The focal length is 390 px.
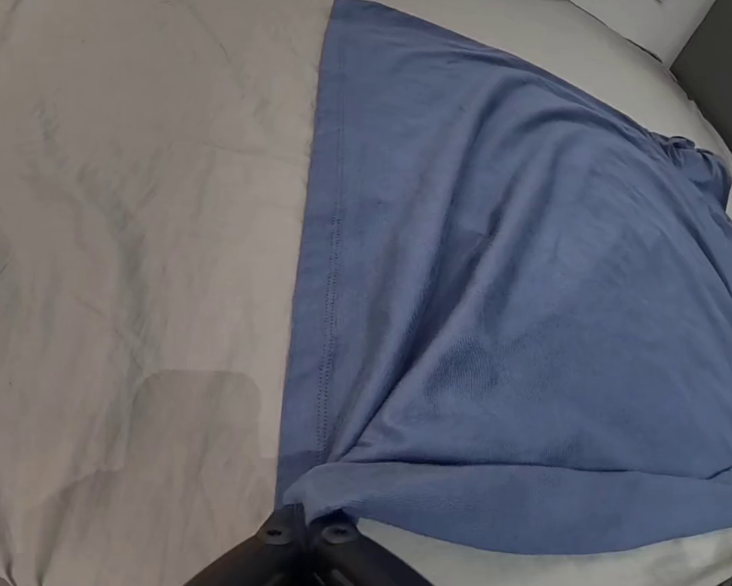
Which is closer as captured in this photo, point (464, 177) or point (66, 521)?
point (66, 521)

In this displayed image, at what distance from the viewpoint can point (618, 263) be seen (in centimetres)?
26.5

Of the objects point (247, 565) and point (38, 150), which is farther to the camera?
point (38, 150)

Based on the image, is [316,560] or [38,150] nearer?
[316,560]

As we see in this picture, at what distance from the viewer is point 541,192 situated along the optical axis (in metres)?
0.267

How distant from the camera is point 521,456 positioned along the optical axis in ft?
0.548

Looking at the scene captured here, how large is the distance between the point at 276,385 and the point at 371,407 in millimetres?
43

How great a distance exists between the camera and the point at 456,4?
486 mm

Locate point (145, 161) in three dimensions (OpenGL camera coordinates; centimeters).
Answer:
(-12.2, 7.9, -19.2)

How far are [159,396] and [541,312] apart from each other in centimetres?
20.5

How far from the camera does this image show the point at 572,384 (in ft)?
0.651

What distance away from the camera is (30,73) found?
0.678 ft

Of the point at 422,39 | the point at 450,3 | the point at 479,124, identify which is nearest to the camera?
the point at 479,124

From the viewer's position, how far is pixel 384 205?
0.706 feet

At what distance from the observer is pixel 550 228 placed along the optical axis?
25.2 centimetres

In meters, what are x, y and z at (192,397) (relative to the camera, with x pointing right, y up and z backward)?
(-0.074, -0.045, -0.153)

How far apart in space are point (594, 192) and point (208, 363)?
12.59 inches

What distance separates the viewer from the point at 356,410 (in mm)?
153

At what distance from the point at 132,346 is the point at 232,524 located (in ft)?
0.294

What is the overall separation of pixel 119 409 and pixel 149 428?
16 millimetres

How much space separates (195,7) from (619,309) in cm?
44.6

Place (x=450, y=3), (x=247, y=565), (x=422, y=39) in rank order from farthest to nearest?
(x=450, y=3) > (x=422, y=39) > (x=247, y=565)

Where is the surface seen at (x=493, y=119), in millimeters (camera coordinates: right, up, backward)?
(110, 145, -303)
